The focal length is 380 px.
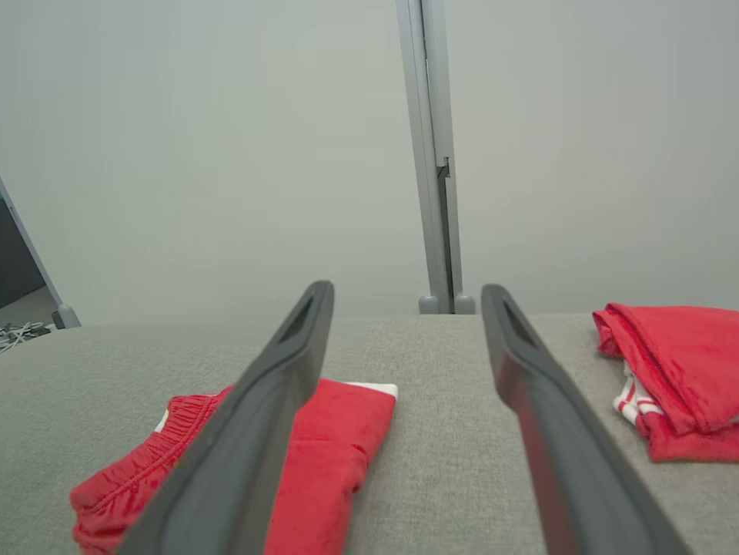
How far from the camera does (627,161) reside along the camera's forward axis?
1.760 feet

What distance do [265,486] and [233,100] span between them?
742 millimetres

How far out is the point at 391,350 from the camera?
14.84 inches

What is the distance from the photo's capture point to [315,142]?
0.673m

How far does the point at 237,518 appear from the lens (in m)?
0.056

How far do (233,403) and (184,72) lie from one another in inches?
30.92

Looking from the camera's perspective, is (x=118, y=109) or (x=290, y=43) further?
(x=118, y=109)

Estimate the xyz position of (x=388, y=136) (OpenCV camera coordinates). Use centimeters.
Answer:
(3.2, -23.9, 63.1)

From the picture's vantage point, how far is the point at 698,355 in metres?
0.248

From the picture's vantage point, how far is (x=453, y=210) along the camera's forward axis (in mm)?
655

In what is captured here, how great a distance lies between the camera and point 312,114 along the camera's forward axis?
0.653m

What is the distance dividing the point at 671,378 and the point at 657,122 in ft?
1.505

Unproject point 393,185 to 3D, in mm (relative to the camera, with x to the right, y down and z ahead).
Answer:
(43, -164, 664)

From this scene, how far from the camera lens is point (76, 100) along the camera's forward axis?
779 millimetres

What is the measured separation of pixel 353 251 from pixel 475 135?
309 millimetres

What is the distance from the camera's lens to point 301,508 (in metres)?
0.194

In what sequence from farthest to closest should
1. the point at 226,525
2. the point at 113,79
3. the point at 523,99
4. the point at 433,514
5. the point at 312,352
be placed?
the point at 113,79 → the point at 523,99 → the point at 433,514 → the point at 312,352 → the point at 226,525

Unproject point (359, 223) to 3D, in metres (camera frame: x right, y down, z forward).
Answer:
(-0.017, -0.102, 0.715)

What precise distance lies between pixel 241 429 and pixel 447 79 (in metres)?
0.618

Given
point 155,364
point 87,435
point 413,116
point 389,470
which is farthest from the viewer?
point 413,116

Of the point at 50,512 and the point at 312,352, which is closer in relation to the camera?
the point at 312,352

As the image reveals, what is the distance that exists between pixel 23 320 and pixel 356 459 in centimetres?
204.2

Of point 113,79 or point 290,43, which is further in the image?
point 113,79
